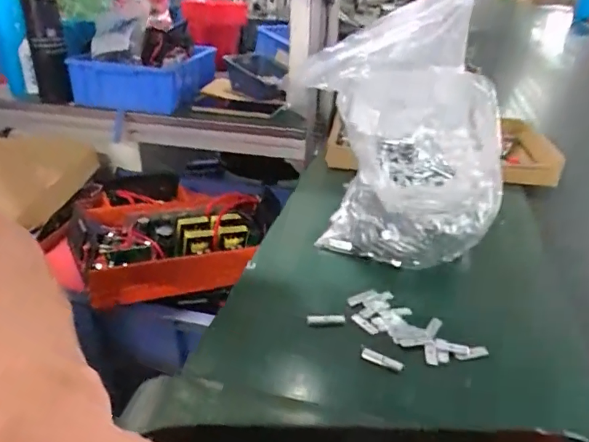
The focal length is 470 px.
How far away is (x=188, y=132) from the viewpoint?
848 millimetres

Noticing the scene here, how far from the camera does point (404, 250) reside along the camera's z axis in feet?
1.414

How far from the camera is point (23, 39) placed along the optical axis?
812 mm

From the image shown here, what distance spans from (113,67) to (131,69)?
0.037 m

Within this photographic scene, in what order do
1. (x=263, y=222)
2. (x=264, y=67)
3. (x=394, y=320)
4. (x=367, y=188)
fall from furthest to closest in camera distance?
1. (x=264, y=67)
2. (x=263, y=222)
3. (x=367, y=188)
4. (x=394, y=320)

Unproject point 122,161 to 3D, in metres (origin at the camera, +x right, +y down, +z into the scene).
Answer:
(-0.343, -0.118, 0.943)

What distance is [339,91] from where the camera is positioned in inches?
20.63

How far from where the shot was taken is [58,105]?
0.855m

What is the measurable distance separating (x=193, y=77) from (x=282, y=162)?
9.36 inches

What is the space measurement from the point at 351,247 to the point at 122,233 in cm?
33.0

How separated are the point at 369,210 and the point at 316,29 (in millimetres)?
357

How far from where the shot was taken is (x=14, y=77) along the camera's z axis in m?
0.875

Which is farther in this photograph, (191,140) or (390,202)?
(191,140)

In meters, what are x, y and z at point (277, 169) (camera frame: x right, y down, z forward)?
(-0.030, -0.092, 0.850)

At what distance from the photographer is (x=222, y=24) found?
3.268ft

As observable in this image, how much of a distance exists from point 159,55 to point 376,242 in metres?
0.575

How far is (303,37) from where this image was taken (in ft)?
2.388

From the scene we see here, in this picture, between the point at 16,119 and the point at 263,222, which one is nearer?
the point at 263,222

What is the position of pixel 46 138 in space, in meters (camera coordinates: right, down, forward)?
(-0.464, -0.155, 0.886)

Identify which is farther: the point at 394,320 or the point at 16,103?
the point at 16,103

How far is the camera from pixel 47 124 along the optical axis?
0.879 meters

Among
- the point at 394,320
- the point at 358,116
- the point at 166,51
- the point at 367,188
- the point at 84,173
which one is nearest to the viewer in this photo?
the point at 394,320

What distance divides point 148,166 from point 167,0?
1.862 metres
